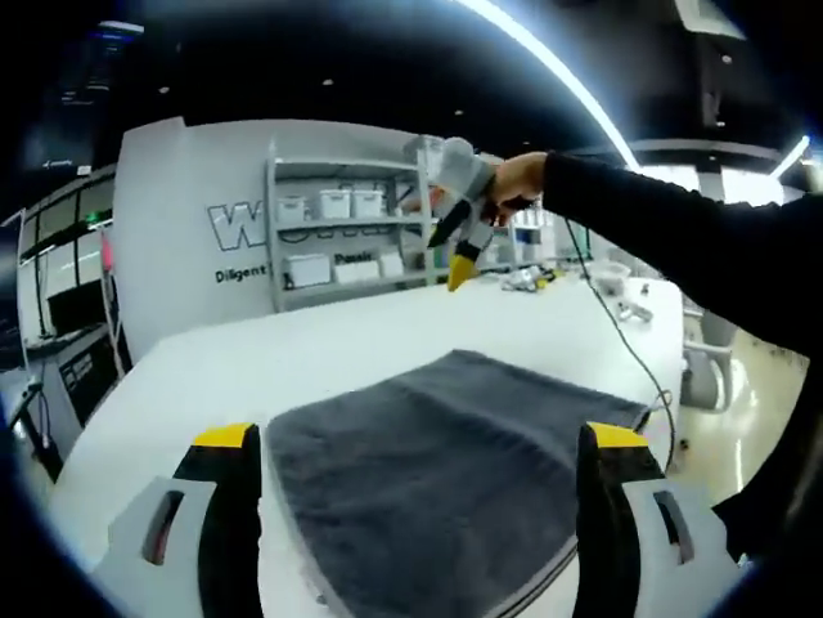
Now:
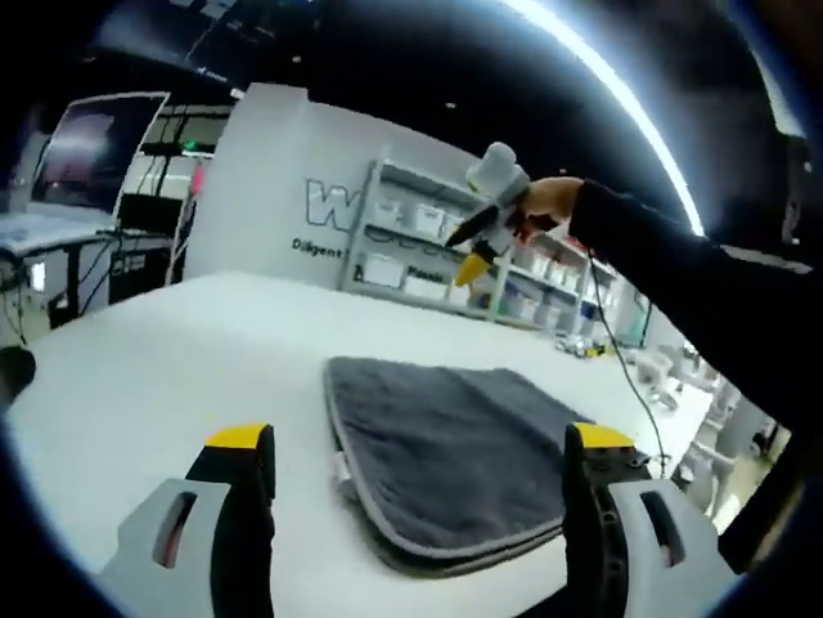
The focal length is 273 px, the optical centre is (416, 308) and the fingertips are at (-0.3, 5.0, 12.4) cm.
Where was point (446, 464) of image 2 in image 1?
[414, 528]
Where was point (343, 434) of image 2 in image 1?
[298, 534]
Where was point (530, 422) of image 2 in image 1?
[498, 421]
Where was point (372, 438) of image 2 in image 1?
[328, 526]
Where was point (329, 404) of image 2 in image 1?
[279, 493]
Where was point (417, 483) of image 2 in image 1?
[388, 570]
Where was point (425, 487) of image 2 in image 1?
[398, 572]
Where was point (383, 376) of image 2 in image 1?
[323, 427]
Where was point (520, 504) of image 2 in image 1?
[511, 549]
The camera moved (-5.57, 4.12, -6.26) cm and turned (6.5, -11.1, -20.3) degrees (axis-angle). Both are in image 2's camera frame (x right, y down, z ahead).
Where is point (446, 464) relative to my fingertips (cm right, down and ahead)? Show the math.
Same point in image 1: (414, 528)
Lens distortion: too large to triangulate
Depth by eye ≈ 19.1 cm
Right of the camera ≈ 2.4 cm
Down from the camera ≈ 12.4 cm
From the fingertips = (right, down, depth) − fingertips = (2.4, 12.4, 19.1) − (-0.3, 5.0, 12.4) = (2.7, 7.4, 6.7) cm
Would the fingertips close on that exact spot? no
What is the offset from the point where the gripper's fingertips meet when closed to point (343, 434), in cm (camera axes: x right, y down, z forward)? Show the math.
Same point in image 1: (298, 534)
Lens distortion: too large to triangulate
Depth by eye ≈ 19.4 cm
Right of the camera ≈ -5.7 cm
Down from the camera ≈ 10.0 cm
From the fingertips = (right, down, depth) − fingertips = (-5.7, 10.0, 19.4) − (-0.3, 5.0, 12.4) = (-5.4, 5.0, 7.0) cm
Would the fingertips close on that exact spot? no
